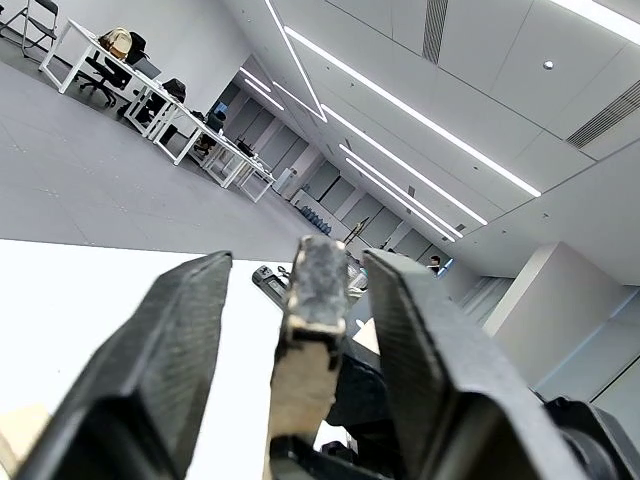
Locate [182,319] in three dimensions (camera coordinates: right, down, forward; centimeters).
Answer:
(-2.9, 1.5, 6.7)

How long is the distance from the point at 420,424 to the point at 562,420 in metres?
0.167

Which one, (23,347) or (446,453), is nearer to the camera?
(446,453)

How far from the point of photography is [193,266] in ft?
0.255

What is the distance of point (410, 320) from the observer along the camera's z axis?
0.208 ft

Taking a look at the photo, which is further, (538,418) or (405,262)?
(405,262)

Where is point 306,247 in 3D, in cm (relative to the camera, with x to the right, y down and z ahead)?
(-0.3, -0.1, 8.9)

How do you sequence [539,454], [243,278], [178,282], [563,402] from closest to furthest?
1. [539,454]
2. [178,282]
3. [563,402]
4. [243,278]

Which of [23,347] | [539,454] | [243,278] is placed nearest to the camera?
[539,454]

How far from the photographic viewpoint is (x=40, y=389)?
0.264 m

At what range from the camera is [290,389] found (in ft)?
0.271

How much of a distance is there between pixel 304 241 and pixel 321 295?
22 mm

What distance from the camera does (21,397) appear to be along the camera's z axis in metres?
0.248

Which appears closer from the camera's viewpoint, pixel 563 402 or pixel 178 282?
pixel 178 282

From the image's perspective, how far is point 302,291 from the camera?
3.04 inches

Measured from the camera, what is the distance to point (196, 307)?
0.242 ft

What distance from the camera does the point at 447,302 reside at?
65mm

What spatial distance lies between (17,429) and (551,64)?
2656 millimetres

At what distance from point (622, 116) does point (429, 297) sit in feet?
8.663

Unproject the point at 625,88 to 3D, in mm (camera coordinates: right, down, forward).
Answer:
(1743, -912, 1659)

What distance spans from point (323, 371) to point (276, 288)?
2.425 feet

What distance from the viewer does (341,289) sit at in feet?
0.257
